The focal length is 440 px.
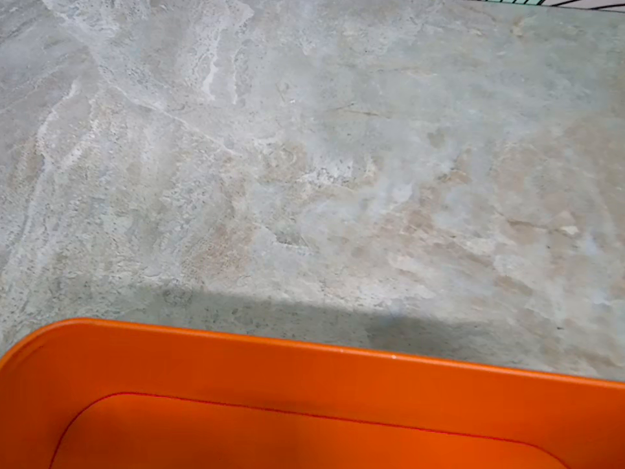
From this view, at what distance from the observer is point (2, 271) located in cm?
17.2

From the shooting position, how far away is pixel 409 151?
0.844 ft

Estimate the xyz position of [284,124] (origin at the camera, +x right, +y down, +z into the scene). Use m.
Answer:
(-0.018, -0.057, 0.257)

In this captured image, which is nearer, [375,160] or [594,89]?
[375,160]

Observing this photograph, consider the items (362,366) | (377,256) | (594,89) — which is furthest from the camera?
(594,89)

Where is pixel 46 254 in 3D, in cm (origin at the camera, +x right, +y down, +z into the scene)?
(-11.9, 0.9, 18.0)

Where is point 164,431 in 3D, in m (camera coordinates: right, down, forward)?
(-0.052, 0.064, 0.141)

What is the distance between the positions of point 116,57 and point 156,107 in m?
0.055

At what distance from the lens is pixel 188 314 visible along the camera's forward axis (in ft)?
0.572

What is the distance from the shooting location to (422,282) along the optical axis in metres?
0.204

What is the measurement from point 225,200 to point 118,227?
0.052m

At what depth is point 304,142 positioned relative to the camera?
0.819ft

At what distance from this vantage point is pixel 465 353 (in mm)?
186

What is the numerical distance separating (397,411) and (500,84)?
0.768 ft

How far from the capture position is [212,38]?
30.1 cm

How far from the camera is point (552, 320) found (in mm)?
202

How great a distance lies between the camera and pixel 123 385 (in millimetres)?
137

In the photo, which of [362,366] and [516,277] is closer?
[362,366]

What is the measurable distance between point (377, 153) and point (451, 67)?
0.100 metres

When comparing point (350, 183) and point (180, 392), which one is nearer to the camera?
point (180, 392)

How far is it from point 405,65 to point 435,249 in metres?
0.141

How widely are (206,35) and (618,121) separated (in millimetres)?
259

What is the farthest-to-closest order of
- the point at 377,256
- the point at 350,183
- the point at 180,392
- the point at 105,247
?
the point at 350,183 → the point at 377,256 → the point at 105,247 → the point at 180,392
